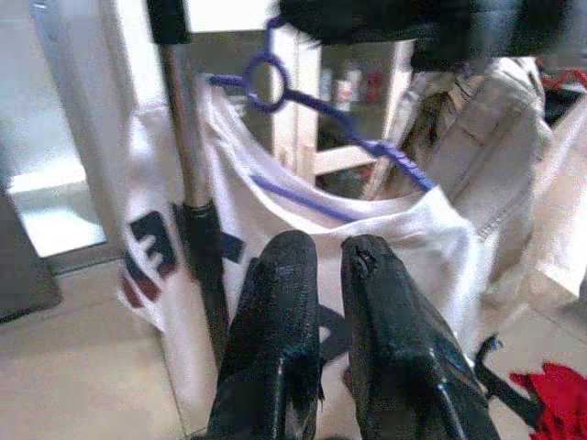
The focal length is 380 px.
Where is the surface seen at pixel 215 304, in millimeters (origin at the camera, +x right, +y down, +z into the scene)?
(-75, 79, 345)

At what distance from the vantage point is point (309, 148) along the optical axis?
920 mm

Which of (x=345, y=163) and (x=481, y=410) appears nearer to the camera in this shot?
(x=481, y=410)

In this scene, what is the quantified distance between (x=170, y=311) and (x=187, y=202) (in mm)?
200

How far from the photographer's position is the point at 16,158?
99.2 centimetres

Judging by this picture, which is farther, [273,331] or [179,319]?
[179,319]

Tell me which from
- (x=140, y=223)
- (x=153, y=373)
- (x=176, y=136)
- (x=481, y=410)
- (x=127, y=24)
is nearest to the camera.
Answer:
(x=481, y=410)

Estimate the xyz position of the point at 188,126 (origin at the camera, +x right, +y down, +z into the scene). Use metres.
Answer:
(-0.074, -0.063, 0.253)

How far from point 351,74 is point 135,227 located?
79.2 cm

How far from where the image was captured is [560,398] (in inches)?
35.07

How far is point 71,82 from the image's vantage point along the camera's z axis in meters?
0.941

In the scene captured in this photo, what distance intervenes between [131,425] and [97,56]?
2.919 ft

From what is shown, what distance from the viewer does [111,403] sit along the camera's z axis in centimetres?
87.1

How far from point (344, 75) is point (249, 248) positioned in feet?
2.624

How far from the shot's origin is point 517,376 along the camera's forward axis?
949 millimetres

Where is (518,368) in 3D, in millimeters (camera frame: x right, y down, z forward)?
(583, 395, 975)

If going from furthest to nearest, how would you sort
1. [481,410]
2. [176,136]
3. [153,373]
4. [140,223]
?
[153,373], [140,223], [176,136], [481,410]

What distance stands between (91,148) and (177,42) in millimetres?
955

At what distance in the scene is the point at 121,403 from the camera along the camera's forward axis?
0.872m

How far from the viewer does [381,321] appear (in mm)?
64

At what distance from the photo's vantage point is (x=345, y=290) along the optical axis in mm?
88

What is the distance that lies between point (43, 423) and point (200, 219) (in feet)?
2.850

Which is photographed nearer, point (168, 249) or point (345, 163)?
point (168, 249)
